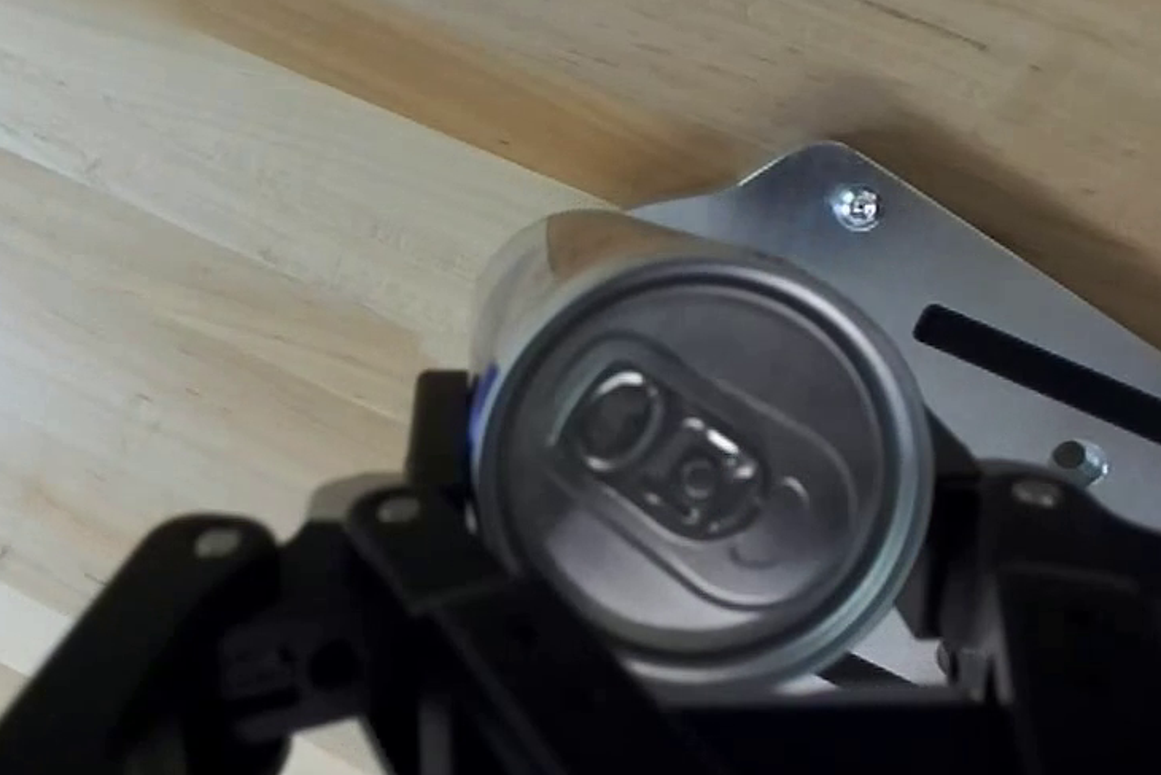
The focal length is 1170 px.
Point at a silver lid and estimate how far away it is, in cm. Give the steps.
Pixel: (706, 427)
Endpoints: (550, 316), (883, 612)
Span in pixels = √((883 - 550)² + (612 - 316)²) = 446 px
Real span ≈ 5.5 cm
Depth = focal length × real span / span in pixels = 1170 × 5.5 / 446 = 14.4 cm
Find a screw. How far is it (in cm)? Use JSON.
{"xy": [854, 204], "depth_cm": 34.9}
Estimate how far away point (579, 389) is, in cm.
15.2
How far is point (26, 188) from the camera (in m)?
0.437
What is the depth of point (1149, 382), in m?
0.347
